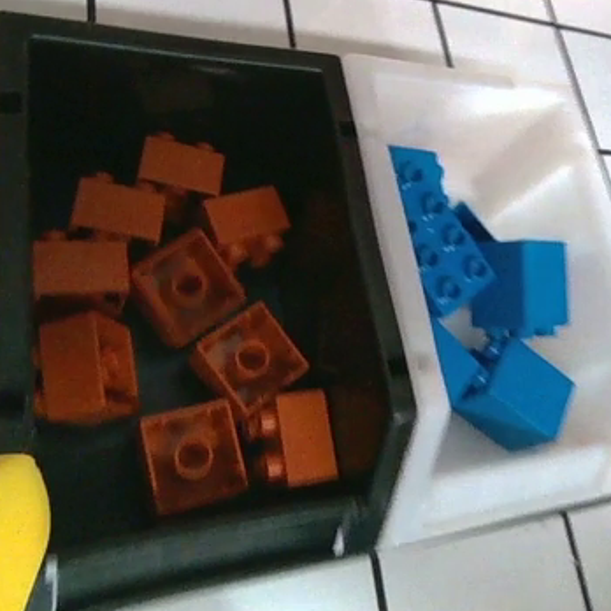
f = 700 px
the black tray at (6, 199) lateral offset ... Left: 105 mm
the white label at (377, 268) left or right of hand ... White label not visible
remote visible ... NO
